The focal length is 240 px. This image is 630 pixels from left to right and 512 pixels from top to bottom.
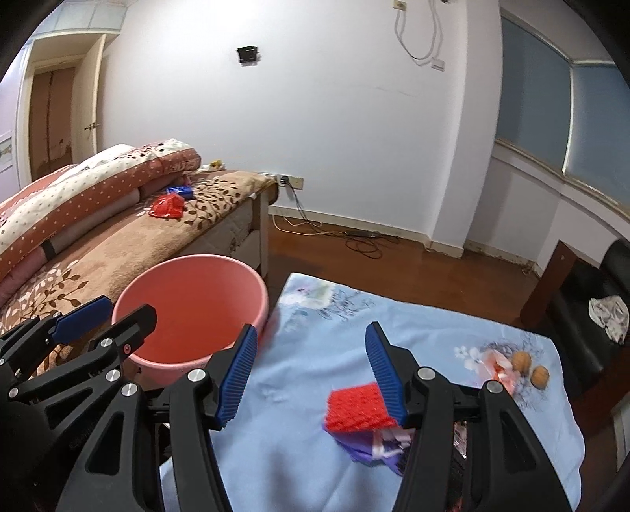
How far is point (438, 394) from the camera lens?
0.212 feet

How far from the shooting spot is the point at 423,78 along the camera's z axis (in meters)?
1.086

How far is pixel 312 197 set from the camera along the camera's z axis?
171.9cm

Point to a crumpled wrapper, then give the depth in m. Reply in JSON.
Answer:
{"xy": [498, 364], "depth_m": 0.230}

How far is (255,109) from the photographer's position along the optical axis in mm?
1422

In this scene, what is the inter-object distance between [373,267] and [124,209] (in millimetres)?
1251

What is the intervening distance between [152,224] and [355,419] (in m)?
0.569

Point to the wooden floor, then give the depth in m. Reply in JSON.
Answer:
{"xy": [374, 244], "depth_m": 1.595}

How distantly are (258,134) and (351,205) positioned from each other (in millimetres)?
856

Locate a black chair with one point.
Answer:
[572, 321]

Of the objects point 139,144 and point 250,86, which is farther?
point 139,144

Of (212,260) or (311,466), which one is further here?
(212,260)

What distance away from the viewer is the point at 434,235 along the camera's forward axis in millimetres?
1558

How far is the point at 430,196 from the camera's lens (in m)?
1.523

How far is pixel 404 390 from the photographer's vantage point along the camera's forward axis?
7.3 centimetres

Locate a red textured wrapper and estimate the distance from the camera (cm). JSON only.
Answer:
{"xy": [356, 408], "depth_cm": 17.1}

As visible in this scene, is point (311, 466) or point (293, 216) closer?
point (311, 466)

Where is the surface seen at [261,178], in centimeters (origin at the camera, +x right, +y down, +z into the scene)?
(-20.3, -34.8, 89.1)

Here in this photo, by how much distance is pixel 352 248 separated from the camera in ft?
5.006

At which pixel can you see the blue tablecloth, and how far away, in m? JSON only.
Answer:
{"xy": [315, 347], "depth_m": 0.290}

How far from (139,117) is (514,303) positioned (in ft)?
11.351

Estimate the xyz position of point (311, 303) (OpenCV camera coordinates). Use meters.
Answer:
(-0.002, 0.052, 0.345)
